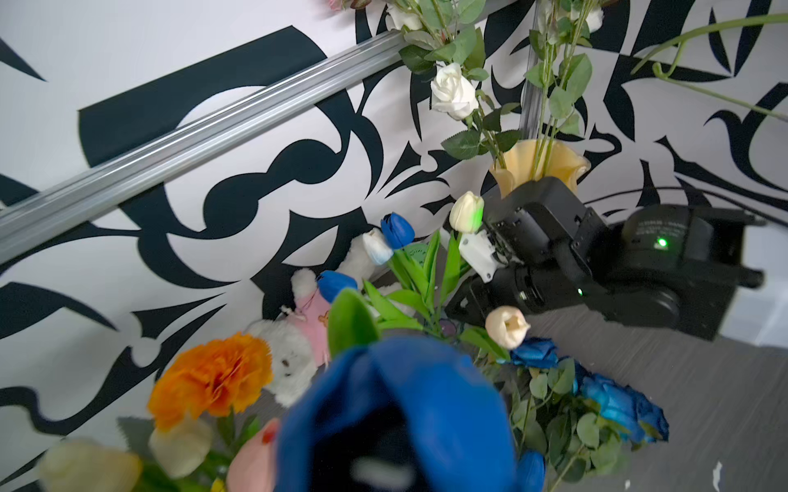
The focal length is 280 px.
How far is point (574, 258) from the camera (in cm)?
22.8
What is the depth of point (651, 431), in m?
0.358
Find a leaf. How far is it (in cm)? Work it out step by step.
Position in the image: (461, 144)
Edge pixels: (448, 153), (480, 137)
Span in the image = √((480 - 448)² + (153 - 137)²) = 36 px
True span ≈ 4.8 cm
Depth = focal length × true span / span in the image = 280 × 4.8 / 36 = 37.3 cm
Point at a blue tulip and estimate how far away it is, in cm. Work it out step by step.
Position in the image: (398, 231)
Edge pixels: (388, 214), (406, 245)
Span in the image = √((406 - 388)² + (245 - 214)²) = 36 px
True span ≈ 4.0 cm
Depth = focal length × true span / span in the image = 280 × 4.0 / 36 = 31.1 cm
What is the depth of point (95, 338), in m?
0.377
